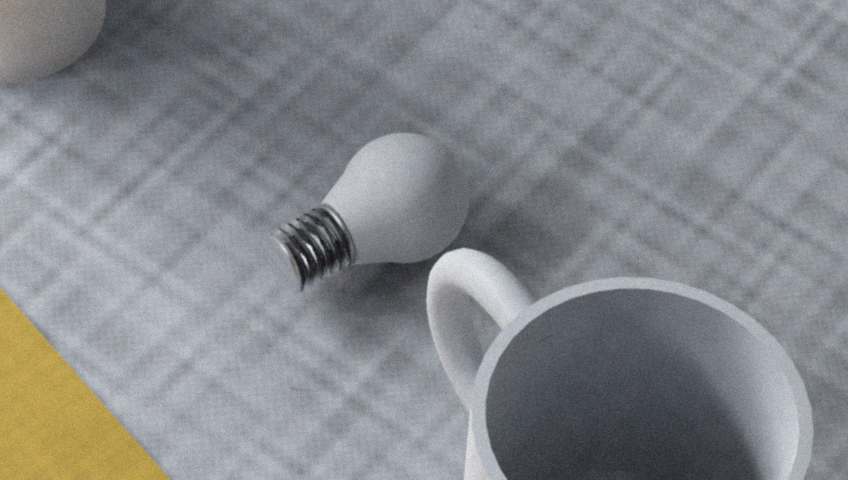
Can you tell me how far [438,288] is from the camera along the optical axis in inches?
24.04

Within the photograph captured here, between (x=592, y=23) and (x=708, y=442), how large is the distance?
0.511 feet

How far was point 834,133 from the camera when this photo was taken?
708mm

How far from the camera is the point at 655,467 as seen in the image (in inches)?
24.97

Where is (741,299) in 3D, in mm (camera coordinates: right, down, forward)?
(80, 15, 675)

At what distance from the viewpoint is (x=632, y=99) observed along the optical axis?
0.71m

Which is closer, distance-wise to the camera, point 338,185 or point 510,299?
point 510,299

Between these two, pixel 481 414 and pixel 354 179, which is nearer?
pixel 481 414

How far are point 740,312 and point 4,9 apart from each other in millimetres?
215

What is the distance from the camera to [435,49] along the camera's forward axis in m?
0.72

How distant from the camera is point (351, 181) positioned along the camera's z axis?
65.9 centimetres

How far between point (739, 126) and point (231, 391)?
15.6 cm

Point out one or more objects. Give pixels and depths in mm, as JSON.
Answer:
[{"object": "bulb", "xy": [375, 212], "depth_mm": 655}]

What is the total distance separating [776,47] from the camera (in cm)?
72.5

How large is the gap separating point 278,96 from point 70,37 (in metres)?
0.06

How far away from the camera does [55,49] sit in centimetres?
70.3

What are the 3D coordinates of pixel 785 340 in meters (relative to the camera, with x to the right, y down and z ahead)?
(0.090, 0.025, 0.668)
